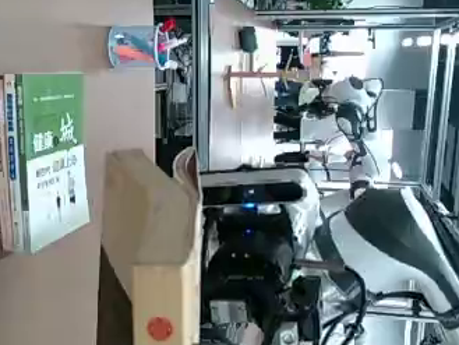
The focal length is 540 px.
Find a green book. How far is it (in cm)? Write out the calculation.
Location: (50, 98)
Edges: (48, 74), (56, 239)
Apparent size = √((56 - 48)² + (239 - 74)²) = 165 px
Actual size ≈ 23.3 cm
Depth = focal length × actual size / apparent size = 540 × 23.3 / 165 = 76.3 cm
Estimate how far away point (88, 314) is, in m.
1.015
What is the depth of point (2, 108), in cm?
68.2
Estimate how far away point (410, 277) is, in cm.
52.9
